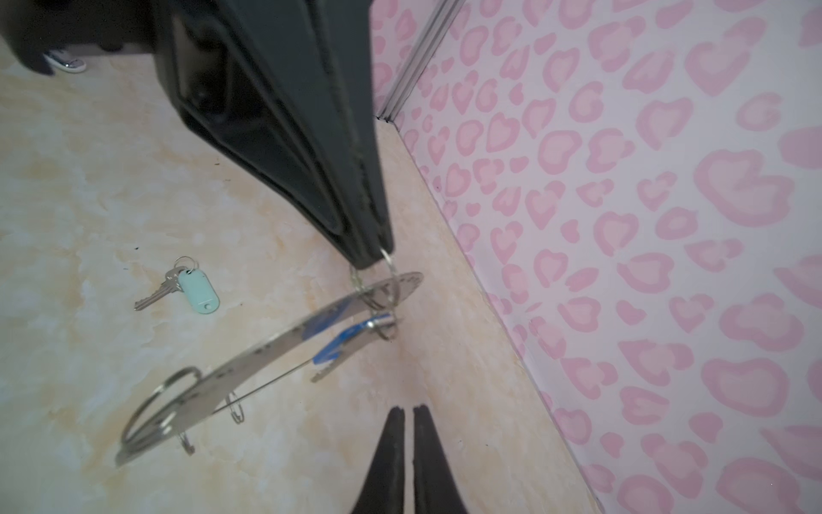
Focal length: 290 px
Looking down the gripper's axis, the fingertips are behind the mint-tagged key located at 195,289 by 0.18m.
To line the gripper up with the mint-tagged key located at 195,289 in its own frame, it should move 0.21m left and 0.07m down.
